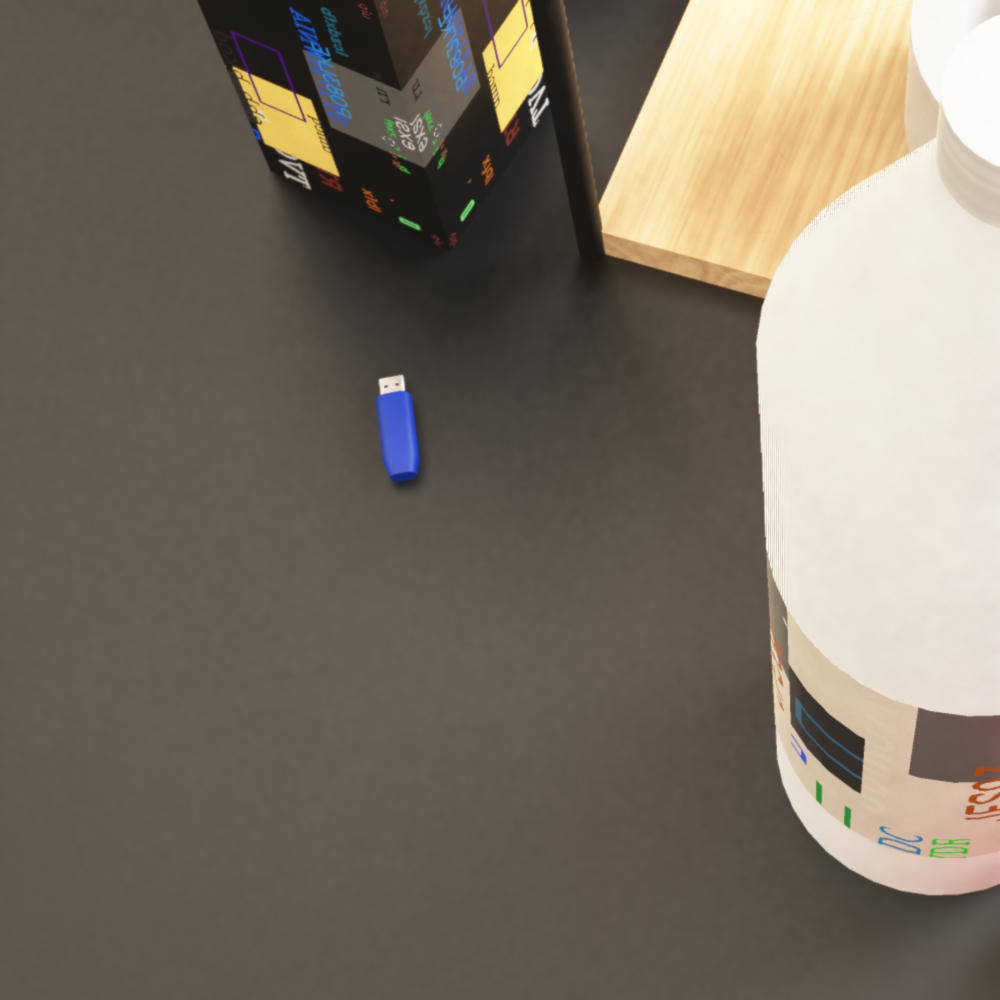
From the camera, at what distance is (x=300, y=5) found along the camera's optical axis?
57.3 centimetres

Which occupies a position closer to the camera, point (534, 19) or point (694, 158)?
point (534, 19)

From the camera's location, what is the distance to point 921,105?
1.992 ft

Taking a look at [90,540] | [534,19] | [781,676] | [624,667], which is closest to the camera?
[781,676]

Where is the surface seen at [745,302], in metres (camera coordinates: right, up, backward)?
(0.078, 0.063, -0.642)

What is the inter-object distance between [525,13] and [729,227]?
93 mm

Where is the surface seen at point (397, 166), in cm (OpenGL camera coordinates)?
(-3.2, 10.4, -63.0)

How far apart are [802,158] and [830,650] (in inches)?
10.52

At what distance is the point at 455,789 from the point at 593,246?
182 mm

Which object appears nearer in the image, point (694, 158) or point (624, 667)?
point (624, 667)

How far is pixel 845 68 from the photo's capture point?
2.158 feet

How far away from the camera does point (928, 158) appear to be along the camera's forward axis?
324 millimetres

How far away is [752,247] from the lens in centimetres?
63.5

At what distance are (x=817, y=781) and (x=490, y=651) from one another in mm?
126

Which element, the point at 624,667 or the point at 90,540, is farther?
the point at 90,540

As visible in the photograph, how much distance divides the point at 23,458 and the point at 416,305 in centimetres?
13.7

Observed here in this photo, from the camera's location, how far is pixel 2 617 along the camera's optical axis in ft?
2.074

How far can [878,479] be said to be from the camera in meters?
0.346

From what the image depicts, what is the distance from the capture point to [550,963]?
563 millimetres

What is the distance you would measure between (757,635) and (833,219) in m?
0.251

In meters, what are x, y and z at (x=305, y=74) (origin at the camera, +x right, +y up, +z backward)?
(-0.059, 0.129, -0.609)

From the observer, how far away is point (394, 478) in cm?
62.9

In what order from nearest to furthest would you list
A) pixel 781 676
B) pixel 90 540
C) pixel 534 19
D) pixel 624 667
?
pixel 781 676 < pixel 534 19 < pixel 624 667 < pixel 90 540
